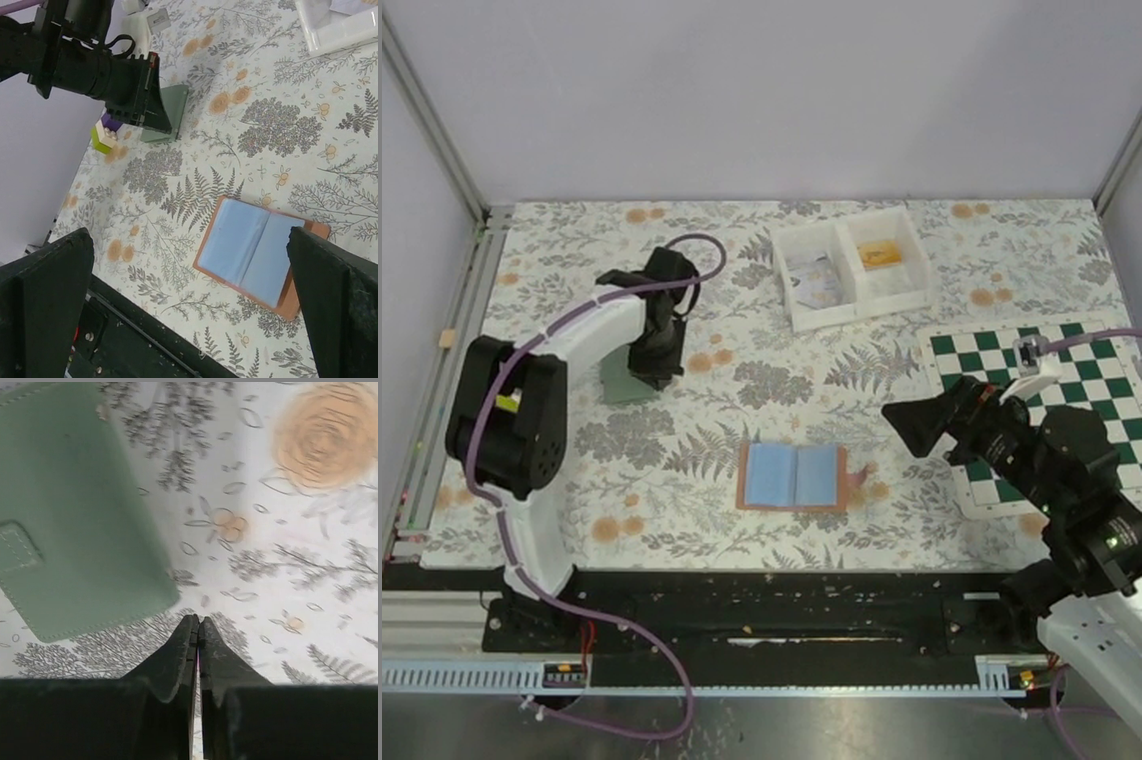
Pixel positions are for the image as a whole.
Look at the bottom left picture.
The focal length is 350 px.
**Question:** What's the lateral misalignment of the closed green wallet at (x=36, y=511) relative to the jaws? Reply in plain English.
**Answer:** To line the gripper up with the closed green wallet at (x=36, y=511), it needs to move 66 mm left.

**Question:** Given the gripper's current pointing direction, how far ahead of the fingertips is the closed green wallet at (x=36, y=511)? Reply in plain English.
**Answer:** The forward distance from the fingertips along the tool axis to the closed green wallet at (x=36, y=511) is 30 mm.

